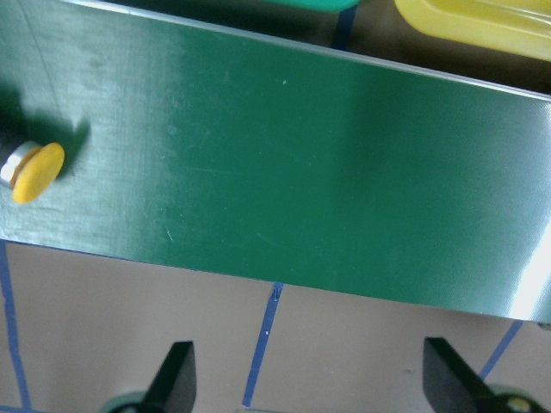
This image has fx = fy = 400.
* **point (440, 47) camera depth:** 26.4 cm
* **point (162, 208) z distance from camera:** 24.6 cm
* **camera depth of point (195, 303):** 37.6 cm
* **depth of point (184, 108):** 21.5 cm
* **measured depth of point (65, 38):** 19.9 cm
* **point (164, 165) distance from viewpoint:** 23.2 cm
* **viewer distance to point (165, 397):** 11.1 cm
